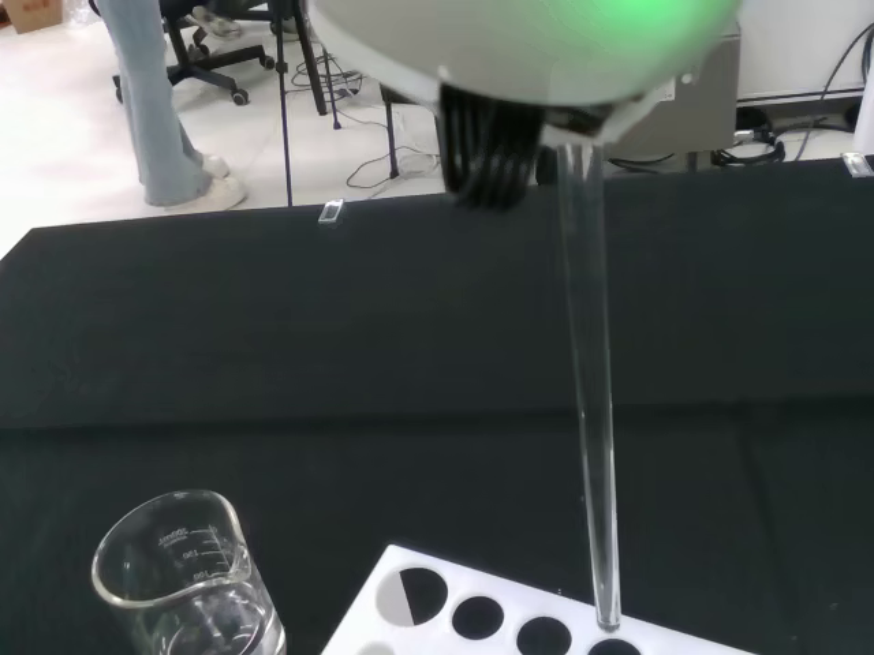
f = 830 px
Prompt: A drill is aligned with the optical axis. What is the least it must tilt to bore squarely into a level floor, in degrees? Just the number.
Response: 54

